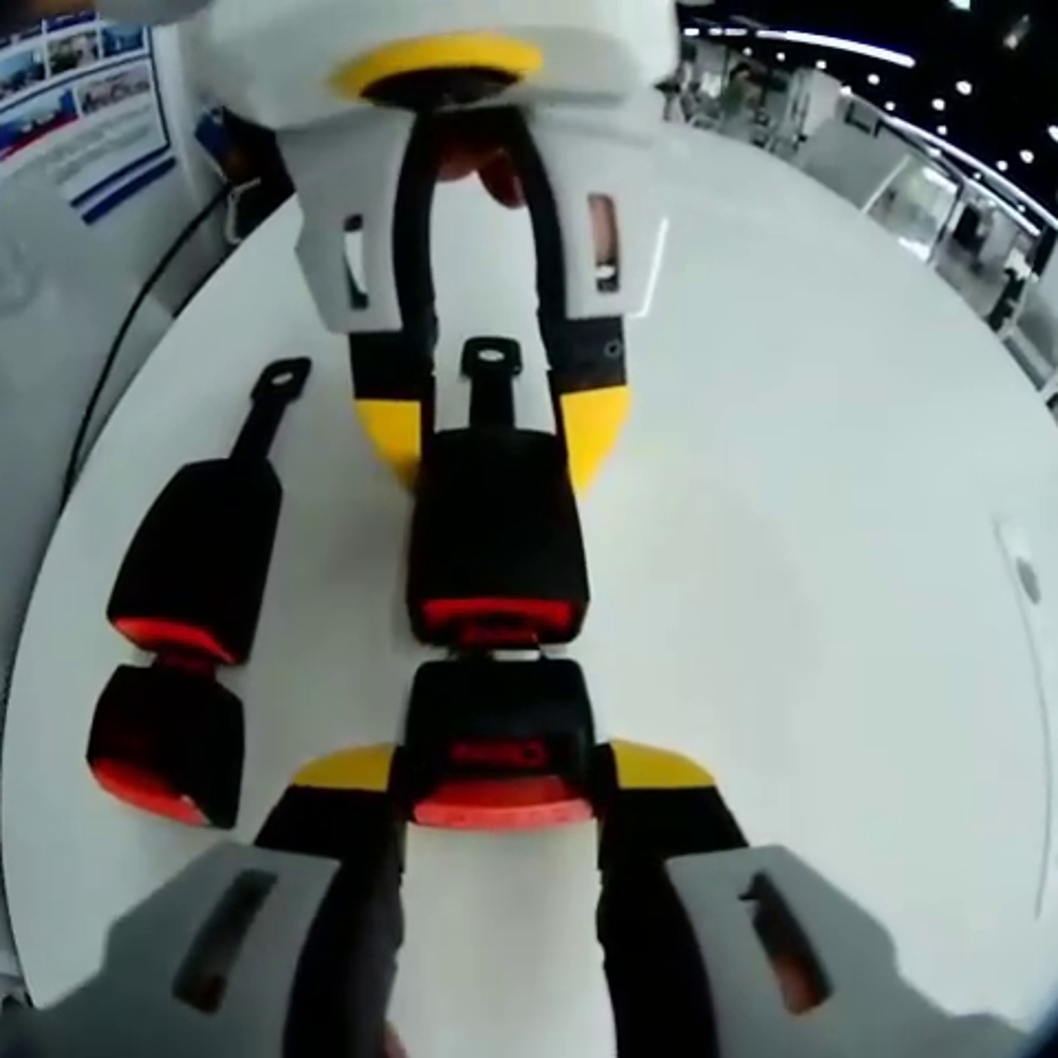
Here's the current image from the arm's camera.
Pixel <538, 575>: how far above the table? 1.2 inches.
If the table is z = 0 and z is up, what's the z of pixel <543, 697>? 1.0 inches.
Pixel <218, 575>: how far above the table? 1.2 inches.
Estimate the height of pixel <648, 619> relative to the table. 0.0 inches.
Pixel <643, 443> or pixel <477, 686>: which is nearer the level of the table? Pixel <643, 443>.
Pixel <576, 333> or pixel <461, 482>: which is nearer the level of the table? Pixel <461, 482>.
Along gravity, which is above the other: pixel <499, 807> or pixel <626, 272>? Pixel <626, 272>.
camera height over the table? 5.7 inches.
